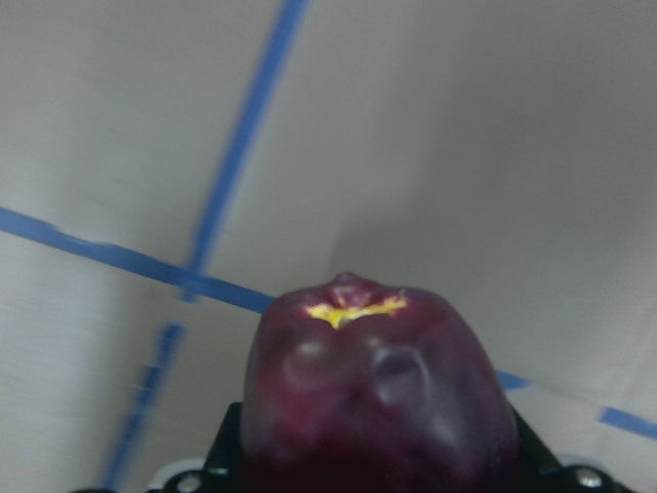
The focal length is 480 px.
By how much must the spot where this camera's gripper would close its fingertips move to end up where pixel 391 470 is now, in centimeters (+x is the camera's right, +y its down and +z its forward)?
(0.8, 1.8, 0.0)

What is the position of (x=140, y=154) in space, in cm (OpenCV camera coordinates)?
(-8.6, -4.3, 21.5)

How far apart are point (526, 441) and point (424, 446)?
4.8 centimetres

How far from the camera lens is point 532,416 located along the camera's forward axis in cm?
26.4

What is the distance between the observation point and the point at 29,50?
0.664 feet

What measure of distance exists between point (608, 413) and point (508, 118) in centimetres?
17.6

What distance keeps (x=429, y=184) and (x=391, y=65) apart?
0.192 ft

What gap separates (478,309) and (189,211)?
0.154m

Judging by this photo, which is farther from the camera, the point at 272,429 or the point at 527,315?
the point at 527,315

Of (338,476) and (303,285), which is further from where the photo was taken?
(303,285)

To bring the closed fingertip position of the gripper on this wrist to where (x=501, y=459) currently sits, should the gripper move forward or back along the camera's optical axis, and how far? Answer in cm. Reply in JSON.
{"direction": "back", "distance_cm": 2.6}

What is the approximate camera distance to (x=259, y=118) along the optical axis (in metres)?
0.218

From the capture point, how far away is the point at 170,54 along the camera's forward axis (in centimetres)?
20.9

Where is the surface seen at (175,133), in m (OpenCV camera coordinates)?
(-0.071, -0.052, 0.215)

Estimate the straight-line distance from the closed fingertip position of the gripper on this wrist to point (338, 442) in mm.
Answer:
14

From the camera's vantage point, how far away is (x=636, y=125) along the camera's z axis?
23.9 cm

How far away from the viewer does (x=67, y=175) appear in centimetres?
21.4

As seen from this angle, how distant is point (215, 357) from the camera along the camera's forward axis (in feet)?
0.778

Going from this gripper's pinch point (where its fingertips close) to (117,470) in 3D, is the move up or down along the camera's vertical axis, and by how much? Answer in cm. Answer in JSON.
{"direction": "down", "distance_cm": 5.6}

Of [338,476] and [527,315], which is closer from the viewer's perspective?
[338,476]

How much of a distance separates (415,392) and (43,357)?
177 millimetres

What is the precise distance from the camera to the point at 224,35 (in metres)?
0.210

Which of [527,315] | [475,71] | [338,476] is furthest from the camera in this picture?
[527,315]

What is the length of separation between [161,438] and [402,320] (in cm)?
14.1

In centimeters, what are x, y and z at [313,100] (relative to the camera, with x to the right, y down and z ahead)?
(-0.8, -6.8, 21.9)

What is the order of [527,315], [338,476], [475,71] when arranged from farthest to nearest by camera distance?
[527,315], [475,71], [338,476]

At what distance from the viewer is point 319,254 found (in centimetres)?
23.3
